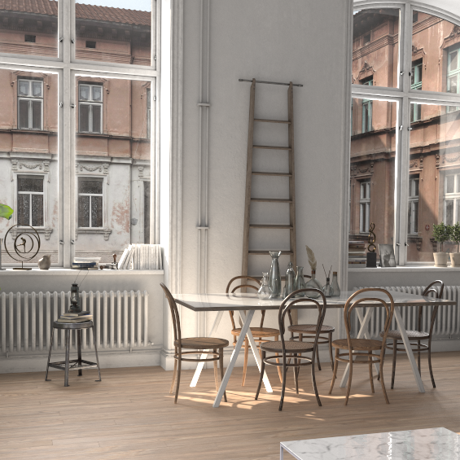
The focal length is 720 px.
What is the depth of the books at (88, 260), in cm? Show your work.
Endpoints: (73, 260), (99, 260)
True size ≈ 24.8 cm
Apparent size = 99 - 73 = 26 px
Distance = focal length × true size / apparent size = 720 × 24.8 / 26 = 686.8 cm
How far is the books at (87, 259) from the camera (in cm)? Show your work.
Endpoints: (74, 258), (101, 259)
True size ≈ 25.6 cm
Apparent size = √((101 - 74)² + (259 - 258)²) = 27 px
Distance = focal length × true size / apparent size = 720 × 25.6 / 27 = 682.7 cm
